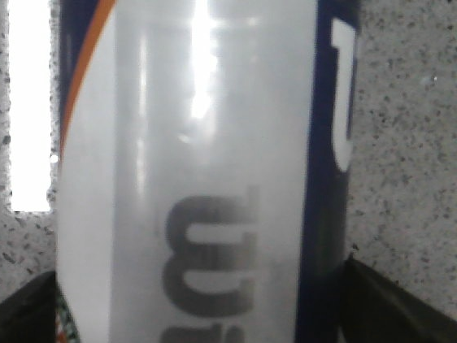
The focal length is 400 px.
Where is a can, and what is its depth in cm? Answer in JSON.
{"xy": [206, 148], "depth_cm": 6.8}
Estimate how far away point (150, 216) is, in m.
0.070
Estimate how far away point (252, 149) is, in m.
0.070
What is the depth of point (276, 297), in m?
0.075
